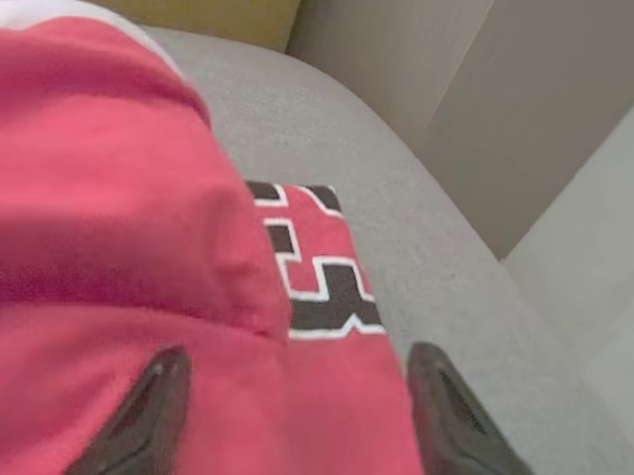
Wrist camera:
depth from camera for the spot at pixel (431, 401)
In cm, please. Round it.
9
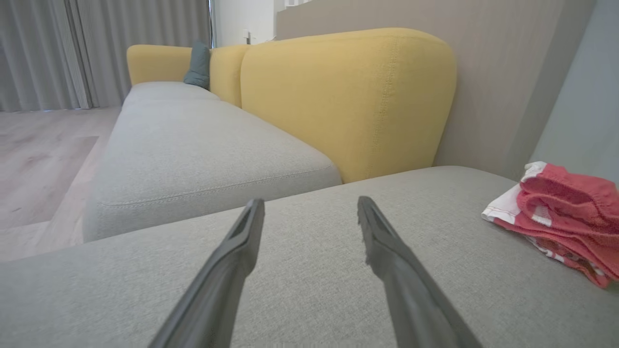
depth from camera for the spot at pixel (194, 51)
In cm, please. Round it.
204
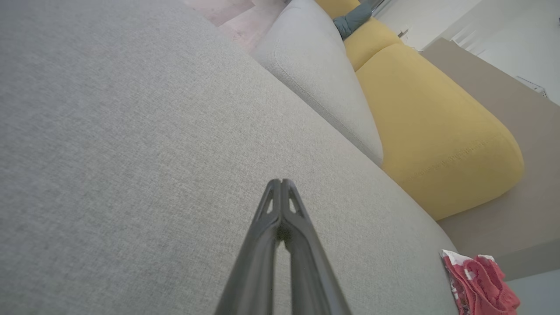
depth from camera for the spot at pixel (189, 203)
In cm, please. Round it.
17
